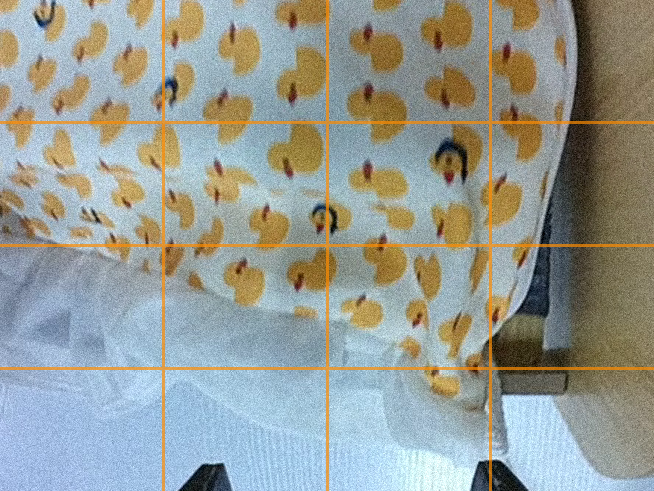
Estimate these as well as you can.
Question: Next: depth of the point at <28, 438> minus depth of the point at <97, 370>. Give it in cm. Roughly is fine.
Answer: 16

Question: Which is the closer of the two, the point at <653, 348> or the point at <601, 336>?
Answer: point at <653, 348>

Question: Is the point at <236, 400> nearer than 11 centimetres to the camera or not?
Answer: no

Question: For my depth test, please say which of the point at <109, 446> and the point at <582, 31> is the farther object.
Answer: point at <109, 446>

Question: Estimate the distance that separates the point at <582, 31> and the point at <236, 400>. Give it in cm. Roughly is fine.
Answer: 18

